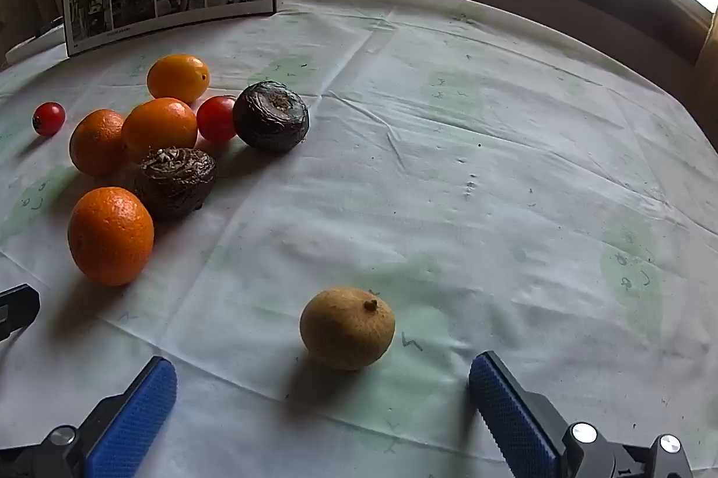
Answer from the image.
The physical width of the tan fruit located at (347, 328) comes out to 3 centimeters.
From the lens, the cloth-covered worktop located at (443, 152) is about 18 centimeters away.
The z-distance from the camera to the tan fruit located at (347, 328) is 10 centimeters.
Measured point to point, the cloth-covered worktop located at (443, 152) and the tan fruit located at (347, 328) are 12 centimeters apart.
